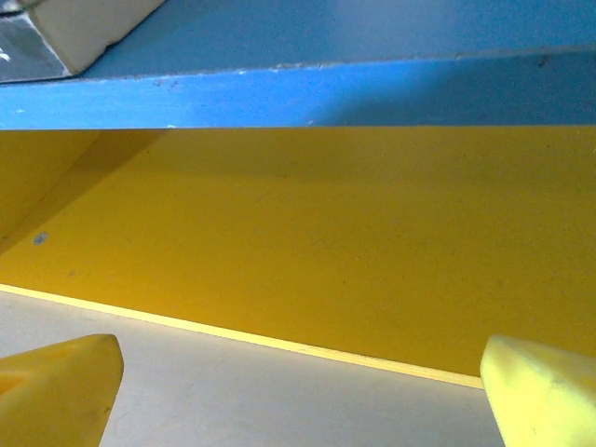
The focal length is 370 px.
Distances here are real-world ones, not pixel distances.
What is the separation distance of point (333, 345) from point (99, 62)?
0.137 metres

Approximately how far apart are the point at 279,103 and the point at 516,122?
0.129 feet

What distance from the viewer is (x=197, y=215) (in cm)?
23.5

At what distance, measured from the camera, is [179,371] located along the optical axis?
0.592ft

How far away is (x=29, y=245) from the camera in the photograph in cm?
25.1

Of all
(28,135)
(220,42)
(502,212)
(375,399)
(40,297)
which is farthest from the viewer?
(28,135)

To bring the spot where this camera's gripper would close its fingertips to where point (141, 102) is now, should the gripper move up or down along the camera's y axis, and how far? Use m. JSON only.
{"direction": "up", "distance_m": 0.058}

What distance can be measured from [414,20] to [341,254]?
14.1cm

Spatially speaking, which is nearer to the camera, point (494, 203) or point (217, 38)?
point (217, 38)

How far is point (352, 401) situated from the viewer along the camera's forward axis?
156mm

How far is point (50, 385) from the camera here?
6.9 centimetres

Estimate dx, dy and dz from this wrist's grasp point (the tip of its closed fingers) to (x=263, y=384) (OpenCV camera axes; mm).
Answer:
(-17, 40, 74)

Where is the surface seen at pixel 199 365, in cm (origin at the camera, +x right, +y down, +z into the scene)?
(-4.8, 7.0, 18.0)

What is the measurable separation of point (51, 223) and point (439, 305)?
262mm

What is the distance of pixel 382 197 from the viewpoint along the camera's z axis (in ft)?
0.694

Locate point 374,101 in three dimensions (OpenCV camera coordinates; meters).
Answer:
(0.013, -0.020, 0.061)

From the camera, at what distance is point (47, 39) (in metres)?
0.068

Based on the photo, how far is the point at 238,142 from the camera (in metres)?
0.275

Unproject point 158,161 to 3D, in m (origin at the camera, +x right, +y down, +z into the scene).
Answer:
(-0.106, -0.048, 0.282)

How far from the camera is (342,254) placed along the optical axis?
193mm

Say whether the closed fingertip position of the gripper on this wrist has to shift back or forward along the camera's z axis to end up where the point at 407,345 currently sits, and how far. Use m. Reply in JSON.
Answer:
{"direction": "forward", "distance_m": 0.062}

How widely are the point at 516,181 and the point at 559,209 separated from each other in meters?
0.026

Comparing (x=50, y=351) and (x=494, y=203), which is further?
(x=494, y=203)

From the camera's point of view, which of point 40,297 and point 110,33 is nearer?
point 110,33

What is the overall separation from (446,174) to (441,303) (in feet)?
0.272

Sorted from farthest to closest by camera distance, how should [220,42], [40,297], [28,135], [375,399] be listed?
1. [28,135]
2. [40,297]
3. [375,399]
4. [220,42]

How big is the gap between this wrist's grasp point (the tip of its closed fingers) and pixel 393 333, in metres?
0.080
